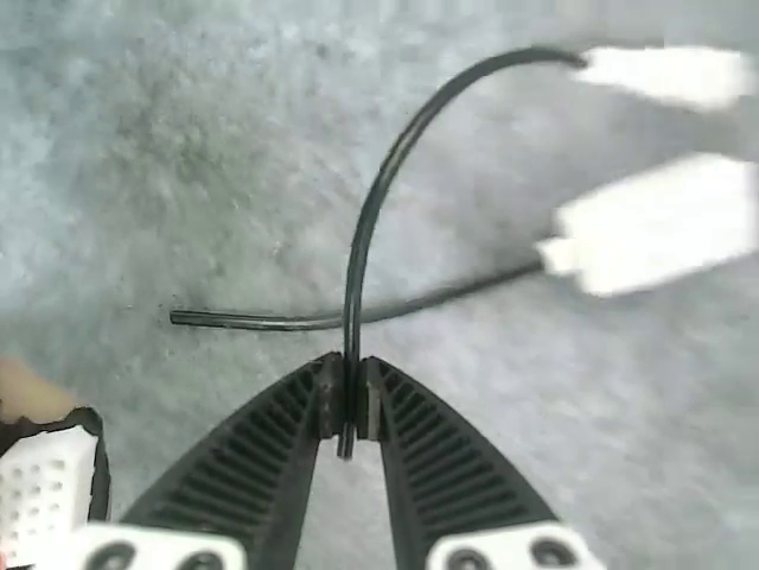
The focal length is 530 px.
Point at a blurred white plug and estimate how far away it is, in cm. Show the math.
Location: (670, 74)
Edge pixels: (662, 103), (667, 48)
Size in pixels = √((667 - 662)² + (103 - 48)²) = 55 px
Physical size ≈ 1.5 cm
Distance from the camera = focal length × physical size / size in pixels = 530 × 1.5 / 55 = 14.5 cm
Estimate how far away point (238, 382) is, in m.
0.200
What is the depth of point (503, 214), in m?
0.172
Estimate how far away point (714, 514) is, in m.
0.224
